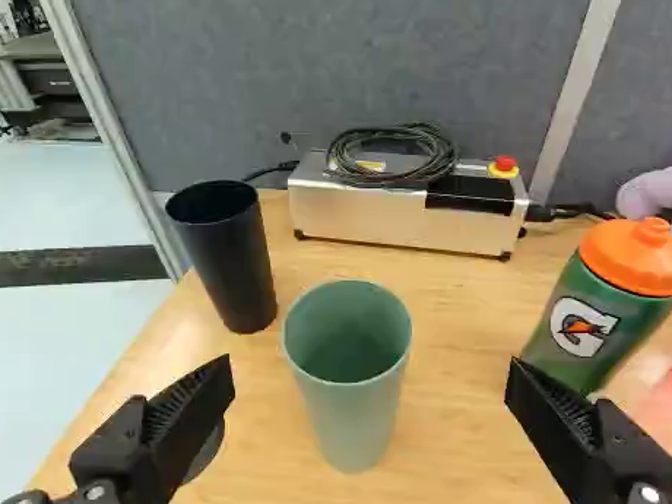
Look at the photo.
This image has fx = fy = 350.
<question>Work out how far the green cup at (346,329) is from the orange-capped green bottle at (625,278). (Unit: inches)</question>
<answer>Roughly 8.0 inches</answer>
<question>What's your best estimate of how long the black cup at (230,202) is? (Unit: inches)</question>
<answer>Roughly 6.9 inches</answer>
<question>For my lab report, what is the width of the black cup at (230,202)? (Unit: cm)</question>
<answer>Roughly 7.5 centimetres</answer>
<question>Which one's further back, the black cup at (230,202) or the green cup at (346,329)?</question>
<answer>The black cup</answer>
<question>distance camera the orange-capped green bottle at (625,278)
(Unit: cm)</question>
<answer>Roughly 22.7 centimetres</answer>
